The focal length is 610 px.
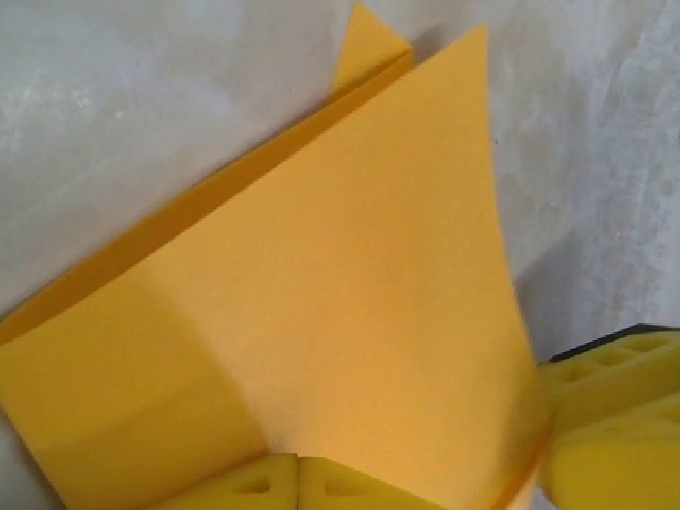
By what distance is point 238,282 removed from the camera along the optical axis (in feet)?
0.261

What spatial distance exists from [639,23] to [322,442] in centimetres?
21.0

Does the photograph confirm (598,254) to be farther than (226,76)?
Yes

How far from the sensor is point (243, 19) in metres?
0.076

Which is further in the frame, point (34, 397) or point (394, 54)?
point (394, 54)

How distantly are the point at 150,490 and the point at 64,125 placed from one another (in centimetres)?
4.4

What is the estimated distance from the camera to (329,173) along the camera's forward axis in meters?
0.091

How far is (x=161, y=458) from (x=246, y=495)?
0.012 m

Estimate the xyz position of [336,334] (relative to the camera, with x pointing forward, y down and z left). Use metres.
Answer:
(0.097, 0.013, 0.001)

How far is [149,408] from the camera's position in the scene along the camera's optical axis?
71mm

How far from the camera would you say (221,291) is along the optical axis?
0.254ft

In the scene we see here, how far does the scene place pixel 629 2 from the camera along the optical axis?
0.218 meters

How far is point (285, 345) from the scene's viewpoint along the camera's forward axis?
0.289 ft

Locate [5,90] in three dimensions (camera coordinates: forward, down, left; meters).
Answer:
(0.054, -0.015, 0.031)

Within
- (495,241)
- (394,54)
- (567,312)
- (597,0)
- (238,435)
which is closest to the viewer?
(238,435)

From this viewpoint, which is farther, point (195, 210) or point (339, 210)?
point (339, 210)

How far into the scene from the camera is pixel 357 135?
95 mm

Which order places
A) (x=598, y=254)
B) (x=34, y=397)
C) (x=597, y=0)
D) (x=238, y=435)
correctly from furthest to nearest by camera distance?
1. (x=598, y=254)
2. (x=597, y=0)
3. (x=238, y=435)
4. (x=34, y=397)

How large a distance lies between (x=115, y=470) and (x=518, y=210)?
0.412ft

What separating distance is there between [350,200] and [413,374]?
1.55 inches

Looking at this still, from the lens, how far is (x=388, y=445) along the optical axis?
0.371 ft

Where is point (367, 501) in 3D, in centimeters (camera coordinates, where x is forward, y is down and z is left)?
(7.5, 3.1, -0.3)

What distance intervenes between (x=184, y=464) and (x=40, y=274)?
0.032 m
